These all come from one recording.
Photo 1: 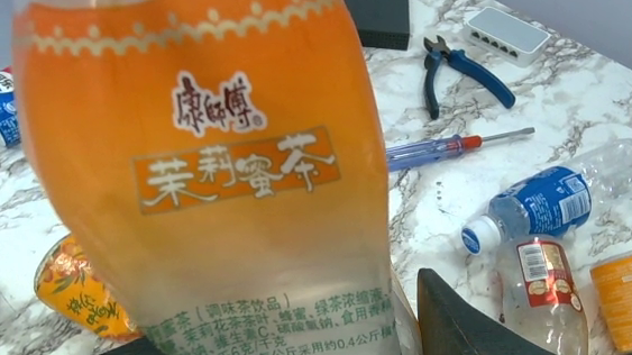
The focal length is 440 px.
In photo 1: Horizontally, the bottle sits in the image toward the right.
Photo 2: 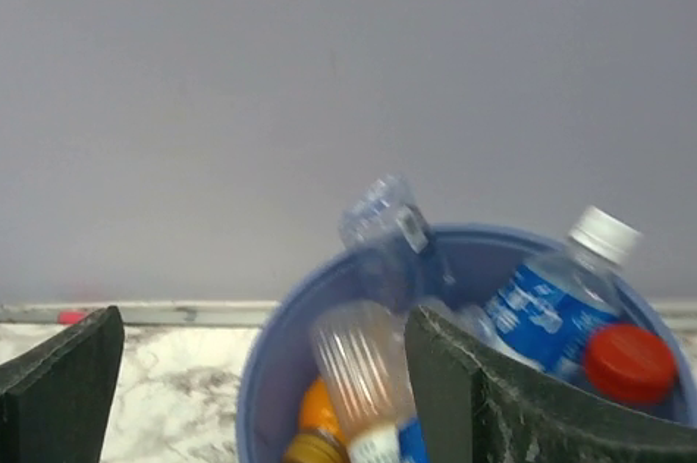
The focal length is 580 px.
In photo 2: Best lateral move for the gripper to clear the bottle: left.
